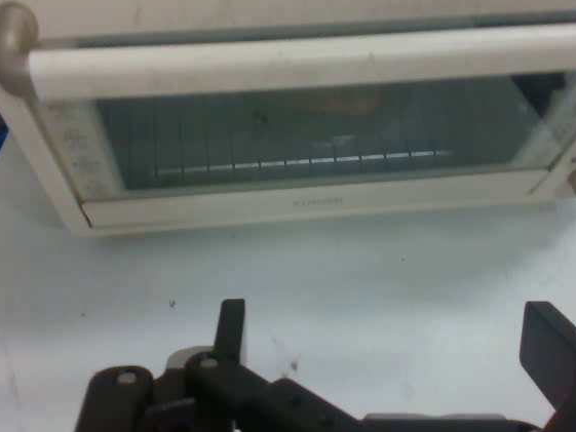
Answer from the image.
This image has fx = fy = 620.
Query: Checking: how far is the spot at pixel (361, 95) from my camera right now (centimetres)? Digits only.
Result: 54.5
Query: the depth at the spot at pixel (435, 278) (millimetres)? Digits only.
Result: 575
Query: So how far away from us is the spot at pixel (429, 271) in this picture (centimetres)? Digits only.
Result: 57.8
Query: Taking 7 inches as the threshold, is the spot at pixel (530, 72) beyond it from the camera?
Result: yes
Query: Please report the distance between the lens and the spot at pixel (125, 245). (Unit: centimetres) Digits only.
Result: 57.5
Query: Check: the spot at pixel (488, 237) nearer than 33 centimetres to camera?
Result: no
